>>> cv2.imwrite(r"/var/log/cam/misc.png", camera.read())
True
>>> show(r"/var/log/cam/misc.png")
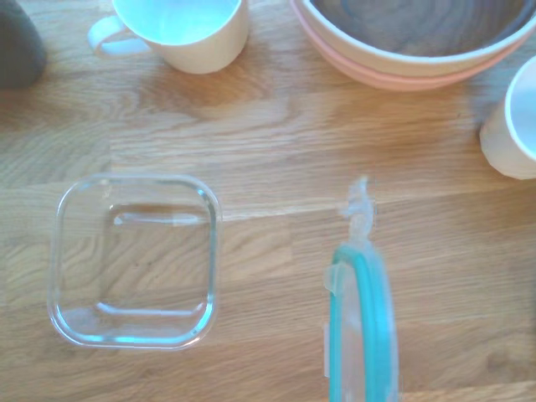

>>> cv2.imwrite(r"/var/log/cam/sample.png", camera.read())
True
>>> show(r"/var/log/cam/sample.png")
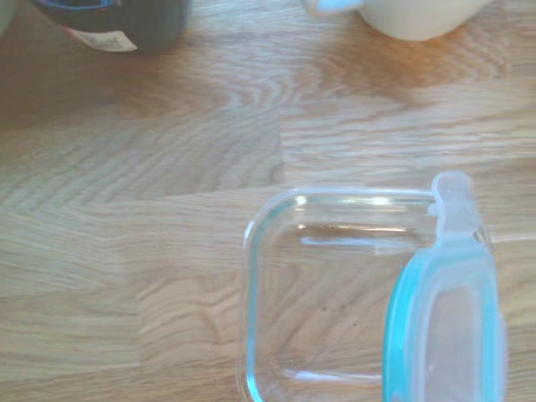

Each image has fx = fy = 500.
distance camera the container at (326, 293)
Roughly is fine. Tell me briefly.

Somewhere near 313mm.

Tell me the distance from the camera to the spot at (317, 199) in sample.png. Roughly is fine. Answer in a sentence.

The spot at (317, 199) in sample.png sits about 317mm away.

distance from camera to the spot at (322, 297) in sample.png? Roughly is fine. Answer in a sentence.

I'd say 313mm.

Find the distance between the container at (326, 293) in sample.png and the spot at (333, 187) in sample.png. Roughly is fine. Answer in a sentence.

My estimate is 66mm.

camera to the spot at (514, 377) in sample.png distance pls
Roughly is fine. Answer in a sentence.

That's 308mm.

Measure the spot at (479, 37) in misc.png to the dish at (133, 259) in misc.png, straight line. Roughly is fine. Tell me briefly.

Best guess: 350mm.

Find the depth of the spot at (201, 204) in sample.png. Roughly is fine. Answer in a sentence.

I'd estimate 317mm.

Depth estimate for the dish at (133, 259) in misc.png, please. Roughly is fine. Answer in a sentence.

I'd estimate 434mm.

